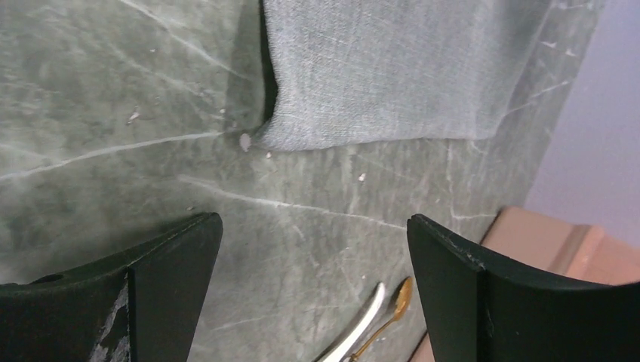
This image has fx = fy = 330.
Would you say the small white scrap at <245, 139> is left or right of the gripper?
Hmm, left.

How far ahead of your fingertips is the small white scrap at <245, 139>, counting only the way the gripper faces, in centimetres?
The small white scrap at <245, 139> is 2.8 cm ahead.

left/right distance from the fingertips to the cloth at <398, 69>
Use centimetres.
4.9 cm right, roughly.

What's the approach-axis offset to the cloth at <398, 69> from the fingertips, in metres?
0.095 m along the approach axis.

